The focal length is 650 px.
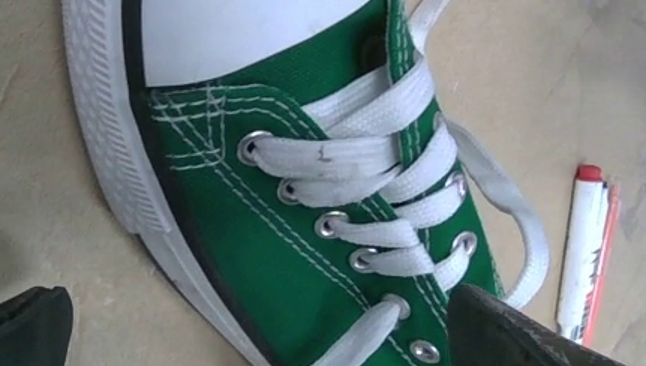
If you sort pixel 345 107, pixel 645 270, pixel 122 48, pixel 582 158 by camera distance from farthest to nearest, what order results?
1. pixel 645 270
2. pixel 582 158
3. pixel 345 107
4. pixel 122 48

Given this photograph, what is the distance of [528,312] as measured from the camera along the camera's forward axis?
35.0cm

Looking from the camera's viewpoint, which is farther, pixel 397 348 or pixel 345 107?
pixel 397 348

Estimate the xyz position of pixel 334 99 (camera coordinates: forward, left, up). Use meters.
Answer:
(0.150, -0.003, 0.019)

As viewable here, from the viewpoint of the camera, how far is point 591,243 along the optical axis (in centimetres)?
36.1

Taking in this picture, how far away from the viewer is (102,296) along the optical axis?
170mm

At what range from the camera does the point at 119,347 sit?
0.177 meters

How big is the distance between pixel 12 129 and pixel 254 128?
0.182ft

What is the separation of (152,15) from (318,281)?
0.259 feet

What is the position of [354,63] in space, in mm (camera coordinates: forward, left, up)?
(151, -7, 28)

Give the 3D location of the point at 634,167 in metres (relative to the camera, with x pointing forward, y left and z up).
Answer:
(0.404, -0.191, 0.009)

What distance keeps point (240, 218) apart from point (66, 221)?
1.74 inches

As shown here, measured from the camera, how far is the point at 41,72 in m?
0.145

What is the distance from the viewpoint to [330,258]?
166 mm

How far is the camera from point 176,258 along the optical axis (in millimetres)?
161

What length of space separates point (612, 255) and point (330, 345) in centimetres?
29.5

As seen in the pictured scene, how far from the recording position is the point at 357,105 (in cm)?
15.2

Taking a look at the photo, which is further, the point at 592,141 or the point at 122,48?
the point at 592,141

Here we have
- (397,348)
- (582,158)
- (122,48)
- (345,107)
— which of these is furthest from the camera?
(582,158)

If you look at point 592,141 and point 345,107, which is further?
point 592,141

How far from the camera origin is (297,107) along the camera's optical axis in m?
0.146

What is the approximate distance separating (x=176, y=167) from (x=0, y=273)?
0.051 meters

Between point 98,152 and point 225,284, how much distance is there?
46 millimetres
